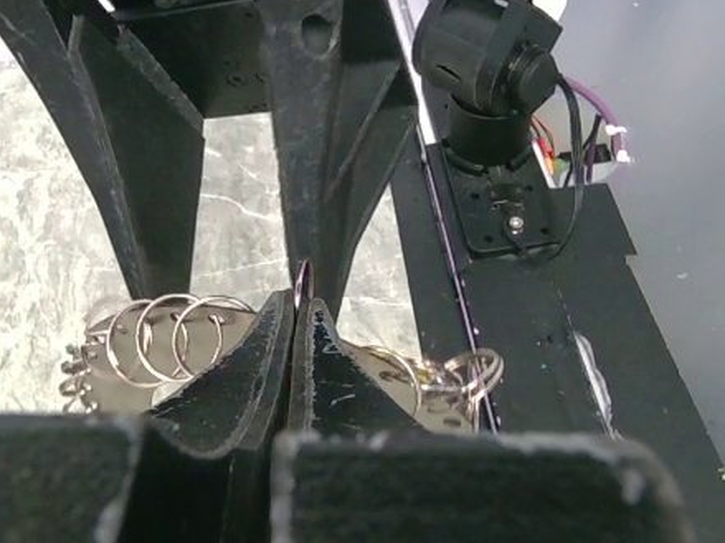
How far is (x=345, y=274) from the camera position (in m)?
0.17

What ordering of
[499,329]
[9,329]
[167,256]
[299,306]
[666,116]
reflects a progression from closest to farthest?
[299,306]
[167,256]
[499,329]
[9,329]
[666,116]

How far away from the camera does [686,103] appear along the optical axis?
1.743ft

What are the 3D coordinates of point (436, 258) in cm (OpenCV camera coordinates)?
(5.3, -1.0, 47.3)

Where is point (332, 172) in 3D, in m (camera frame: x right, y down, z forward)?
(-0.007, -0.024, 0.157)

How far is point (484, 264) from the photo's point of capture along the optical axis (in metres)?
0.46

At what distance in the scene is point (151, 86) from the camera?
0.18 m

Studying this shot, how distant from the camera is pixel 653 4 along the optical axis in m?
0.61

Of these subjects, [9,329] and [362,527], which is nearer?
[362,527]

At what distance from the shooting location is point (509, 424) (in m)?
0.40

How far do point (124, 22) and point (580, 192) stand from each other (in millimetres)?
380

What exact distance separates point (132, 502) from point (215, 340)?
0.13m

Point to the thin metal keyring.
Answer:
[301,278]

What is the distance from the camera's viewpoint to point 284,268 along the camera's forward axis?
0.48m

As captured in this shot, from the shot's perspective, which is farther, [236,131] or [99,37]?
[236,131]

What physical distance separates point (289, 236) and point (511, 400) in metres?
0.29

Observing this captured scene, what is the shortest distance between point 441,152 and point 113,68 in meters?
0.38

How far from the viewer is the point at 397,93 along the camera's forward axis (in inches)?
7.15
